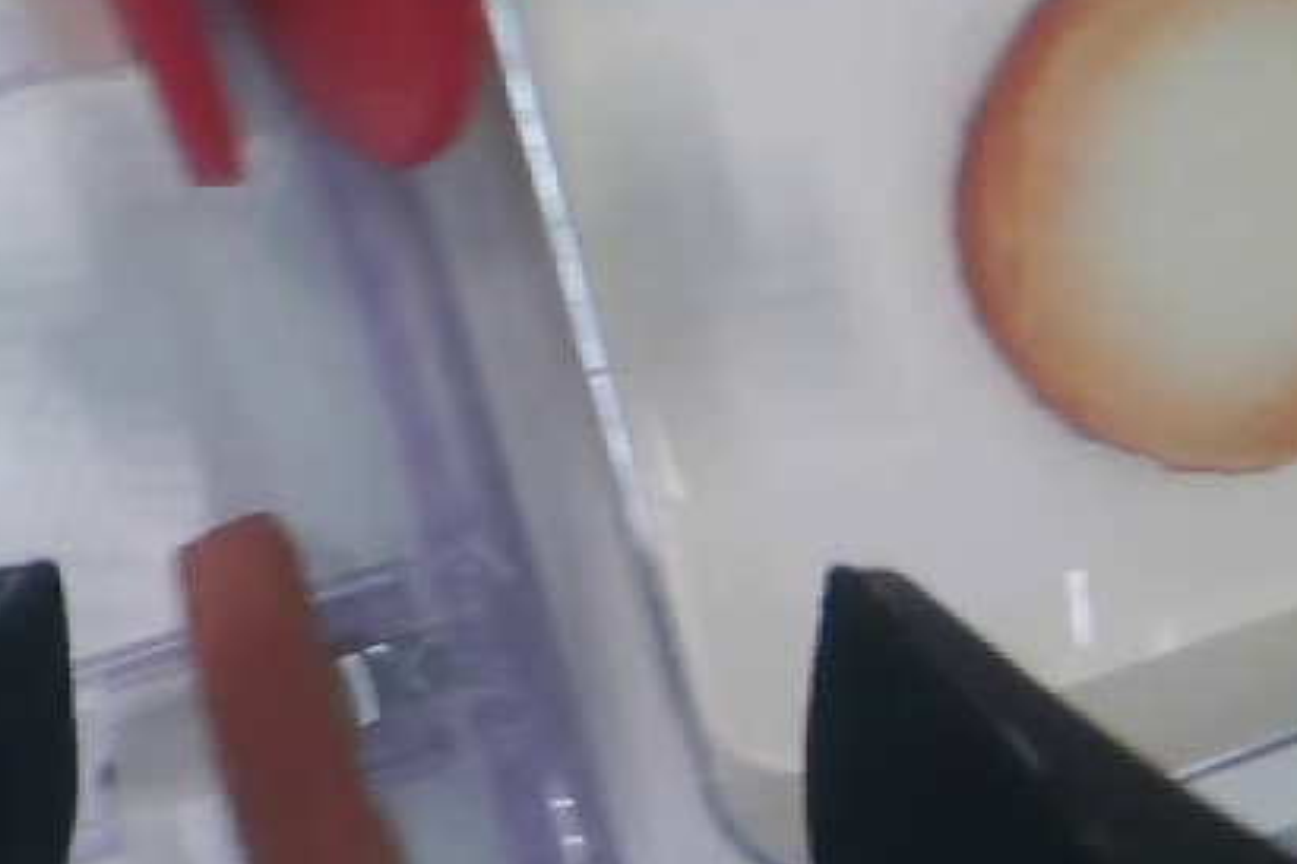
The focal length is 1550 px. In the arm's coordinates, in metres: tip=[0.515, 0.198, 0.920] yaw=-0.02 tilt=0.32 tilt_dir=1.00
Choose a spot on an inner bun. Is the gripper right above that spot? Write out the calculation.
Inner bun: pixel (1200, 181)
Spot straight below the gripper: (286, 351)
Error right in the image ≈ 0.168 m
Error up in the image ≈ 0.026 m
Image right, in the arm's axes = (cos(yaw), sin(yaw)) = (cos(-0.02), sin(-0.02)) = (1.000, -0.020)
Image up, in the arm's axes = (-sin(yaw), cos(yaw)) = (0.020, 1.000)
Move = error right * image right + error up * image up = 0.168 * (1.000, -0.020) + 0.026 * (0.020, 1.000) = (0.169, 0.023) m
Target = tip + move = (0.515, 0.198) + (0.169, 0.023) = (0.684, 0.221) m
Distance to move = sqrt(0.169^2 + 0.023^2) = 0.171 m
Lined up (within 0.02 m)? 0.171 >= 0.02, so no
